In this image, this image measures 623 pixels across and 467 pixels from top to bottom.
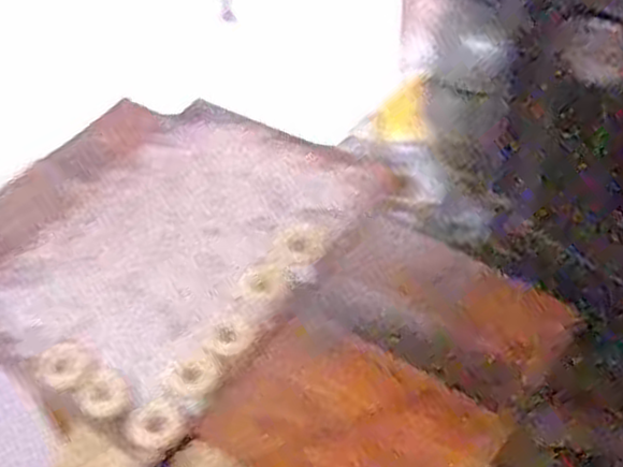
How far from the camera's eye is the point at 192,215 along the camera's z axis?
1341mm

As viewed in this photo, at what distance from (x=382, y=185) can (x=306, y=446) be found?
47.5 centimetres

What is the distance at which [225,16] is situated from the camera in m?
2.556

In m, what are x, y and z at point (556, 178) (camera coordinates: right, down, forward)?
(0.326, -0.073, 1.157)

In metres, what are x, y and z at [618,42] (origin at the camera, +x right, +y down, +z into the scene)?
(0.356, -0.222, 1.013)

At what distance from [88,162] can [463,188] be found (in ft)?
2.061

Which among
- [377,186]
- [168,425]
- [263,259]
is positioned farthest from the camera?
[377,186]

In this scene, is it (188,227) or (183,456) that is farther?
(183,456)

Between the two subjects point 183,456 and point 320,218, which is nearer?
point 320,218

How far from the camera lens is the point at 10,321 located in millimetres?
1259

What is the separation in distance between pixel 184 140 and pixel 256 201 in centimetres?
18.8

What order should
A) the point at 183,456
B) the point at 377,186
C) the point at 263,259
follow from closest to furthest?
the point at 263,259
the point at 377,186
the point at 183,456

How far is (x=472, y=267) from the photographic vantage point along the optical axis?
51.00 inches

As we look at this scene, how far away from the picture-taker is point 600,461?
56.52 inches

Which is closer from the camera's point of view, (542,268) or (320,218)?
(542,268)

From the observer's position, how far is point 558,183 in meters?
1.152

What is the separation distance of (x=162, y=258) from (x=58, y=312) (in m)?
0.175

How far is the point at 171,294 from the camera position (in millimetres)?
1252

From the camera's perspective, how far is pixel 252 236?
4.312 feet

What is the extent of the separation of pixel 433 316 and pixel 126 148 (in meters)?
0.583

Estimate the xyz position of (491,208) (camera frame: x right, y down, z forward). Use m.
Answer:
(0.275, -0.038, 1.331)

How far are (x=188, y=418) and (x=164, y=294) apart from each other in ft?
0.679

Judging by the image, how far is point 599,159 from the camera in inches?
42.75
